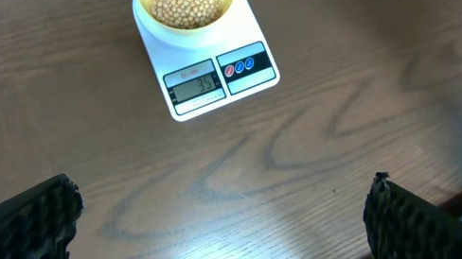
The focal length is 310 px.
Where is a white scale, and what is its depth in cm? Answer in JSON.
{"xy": [214, 73], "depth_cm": 39.8}
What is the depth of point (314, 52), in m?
0.442
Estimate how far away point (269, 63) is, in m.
0.411
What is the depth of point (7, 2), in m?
0.413
